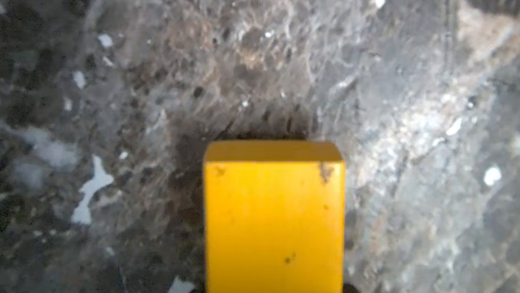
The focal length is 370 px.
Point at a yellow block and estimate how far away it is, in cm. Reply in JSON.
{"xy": [271, 183], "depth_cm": 7.6}
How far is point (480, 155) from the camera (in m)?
0.098
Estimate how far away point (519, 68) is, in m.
0.095
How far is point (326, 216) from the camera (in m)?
0.077
